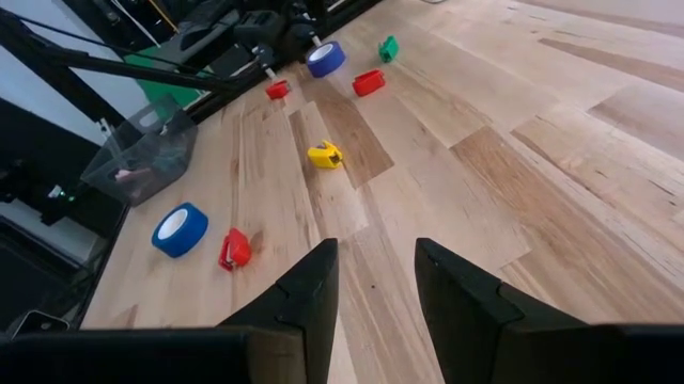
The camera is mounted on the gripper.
Query: Taking the yellow stapler as the fixed target, in which direction, right or left, must the blue tape roll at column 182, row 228 travel within the frame?
Result: right
Query: Would a 10 cm advance of the gripper leave its fingertips short of the spot where they're even with the yellow stapler?
Result: yes
Query: Ignoring left and right, is the blue tape roll up or down from the yellow stapler in the picture?
Result: down
